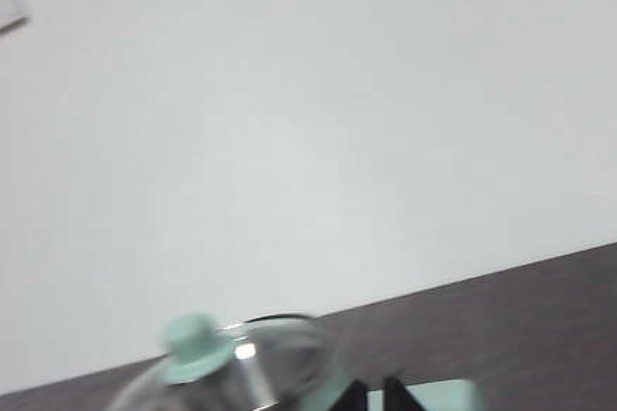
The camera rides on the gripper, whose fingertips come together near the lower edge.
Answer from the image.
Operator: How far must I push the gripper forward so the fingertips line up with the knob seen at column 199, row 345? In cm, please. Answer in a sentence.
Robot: The gripper's remaining advance to be level with the knob seen at column 199, row 345 is 22.5 cm.
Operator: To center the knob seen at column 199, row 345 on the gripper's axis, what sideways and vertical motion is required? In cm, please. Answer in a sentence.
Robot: In the end effector's frame, pointing the fingers straight at the knob seen at column 199, row 345 calls for a shift of 10.2 cm left and 11.7 cm down.
